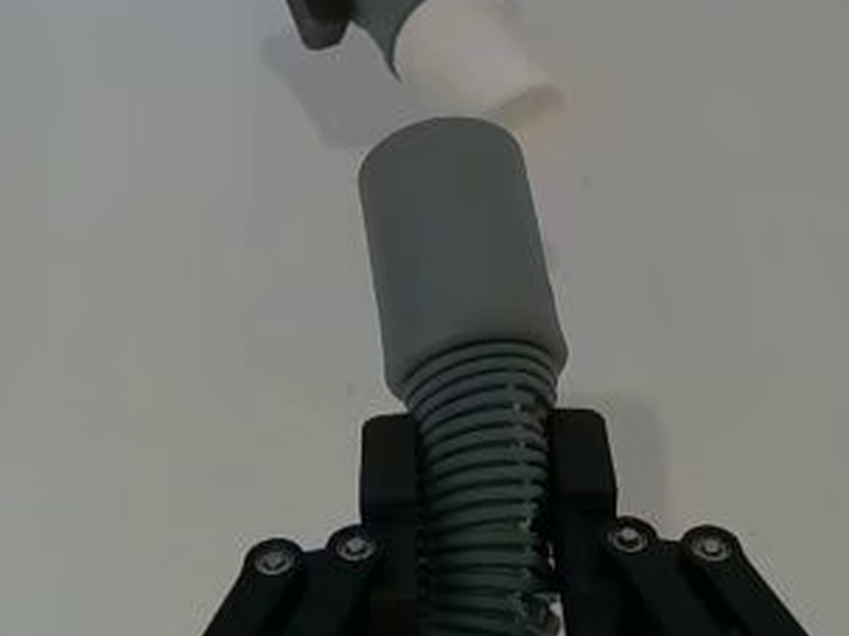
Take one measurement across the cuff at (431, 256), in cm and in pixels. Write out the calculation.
True span ≈ 2.8 cm
Opposite edges: (371, 268), (539, 237)
Apparent span = √((539 - 371)² + (268 - 237)²) = 171 px
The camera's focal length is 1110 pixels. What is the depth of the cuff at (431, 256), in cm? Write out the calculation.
Distance = focal length · true span / apparent span = 1110 · 2.8 / 171 = 18.2 cm
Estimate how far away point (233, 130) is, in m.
0.38
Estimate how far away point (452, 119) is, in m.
0.18
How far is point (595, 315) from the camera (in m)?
0.34
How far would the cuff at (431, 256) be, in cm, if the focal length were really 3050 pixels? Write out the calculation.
Distance = focal length · true span / apparent span = 3050 · 2.8 / 171 = 49.9 cm
